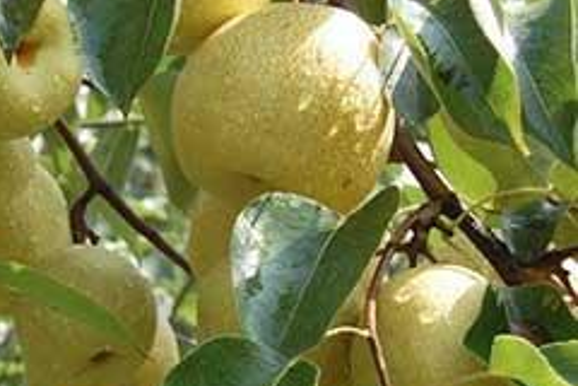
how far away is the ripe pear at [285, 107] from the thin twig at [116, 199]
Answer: around 0.232 m
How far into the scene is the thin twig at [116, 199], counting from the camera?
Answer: around 1.360 m
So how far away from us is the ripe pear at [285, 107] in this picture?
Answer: around 1.136 m
